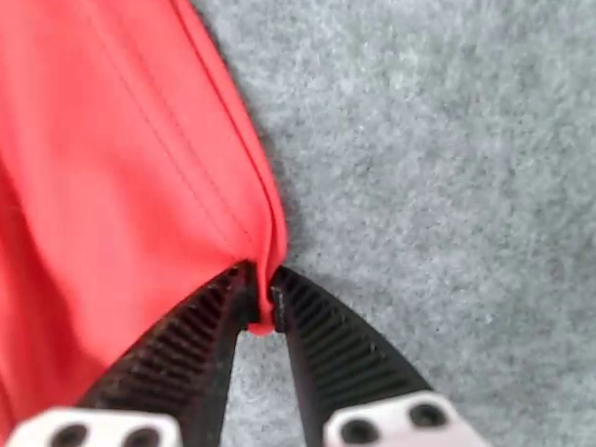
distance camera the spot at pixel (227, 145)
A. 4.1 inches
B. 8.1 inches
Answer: A
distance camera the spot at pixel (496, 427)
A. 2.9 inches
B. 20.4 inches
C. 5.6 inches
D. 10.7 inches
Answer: C
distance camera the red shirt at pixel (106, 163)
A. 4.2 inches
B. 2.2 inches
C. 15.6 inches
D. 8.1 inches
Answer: A
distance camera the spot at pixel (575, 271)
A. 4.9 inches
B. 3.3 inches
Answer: A
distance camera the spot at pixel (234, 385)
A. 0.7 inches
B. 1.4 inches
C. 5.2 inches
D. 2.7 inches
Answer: C
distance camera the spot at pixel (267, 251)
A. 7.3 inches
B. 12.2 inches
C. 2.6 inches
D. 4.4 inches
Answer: D
